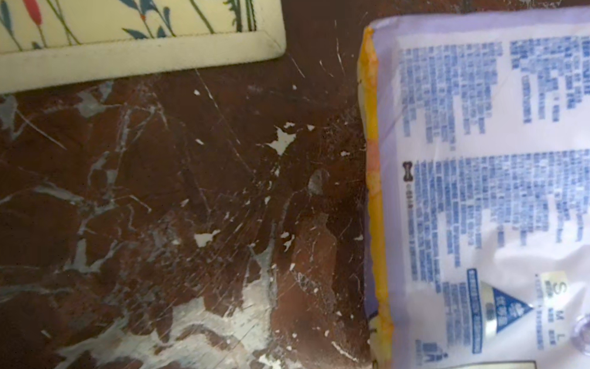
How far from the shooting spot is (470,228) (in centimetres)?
11.3

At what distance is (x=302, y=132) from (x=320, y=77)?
0.026 meters

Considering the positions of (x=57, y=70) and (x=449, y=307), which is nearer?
(x=449, y=307)

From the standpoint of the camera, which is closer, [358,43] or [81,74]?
[81,74]

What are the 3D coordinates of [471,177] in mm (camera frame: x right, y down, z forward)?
(54, -2, 113)

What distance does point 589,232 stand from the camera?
106 millimetres

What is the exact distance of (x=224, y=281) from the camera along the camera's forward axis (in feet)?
0.558

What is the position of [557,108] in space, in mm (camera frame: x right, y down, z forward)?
(79, -22, 106)

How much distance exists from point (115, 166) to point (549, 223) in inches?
6.05

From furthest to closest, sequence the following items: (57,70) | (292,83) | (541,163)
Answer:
(292,83) > (57,70) > (541,163)

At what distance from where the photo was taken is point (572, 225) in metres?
0.106

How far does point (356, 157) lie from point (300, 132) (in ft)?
0.095

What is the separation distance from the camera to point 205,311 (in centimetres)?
16.7

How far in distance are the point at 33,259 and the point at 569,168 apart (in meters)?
0.179

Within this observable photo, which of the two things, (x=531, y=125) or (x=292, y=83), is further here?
(x=292, y=83)

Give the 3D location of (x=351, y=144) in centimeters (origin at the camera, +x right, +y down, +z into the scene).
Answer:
(2.8, -1.8, 18.9)

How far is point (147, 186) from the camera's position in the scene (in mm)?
167

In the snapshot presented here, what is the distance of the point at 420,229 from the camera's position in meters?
0.118

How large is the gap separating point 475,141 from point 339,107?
0.086 meters

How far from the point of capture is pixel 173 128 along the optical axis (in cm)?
17.1

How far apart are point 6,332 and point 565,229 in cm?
18.4

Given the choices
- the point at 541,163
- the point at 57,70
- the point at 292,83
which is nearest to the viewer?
the point at 541,163

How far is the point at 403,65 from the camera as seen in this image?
0.119 meters
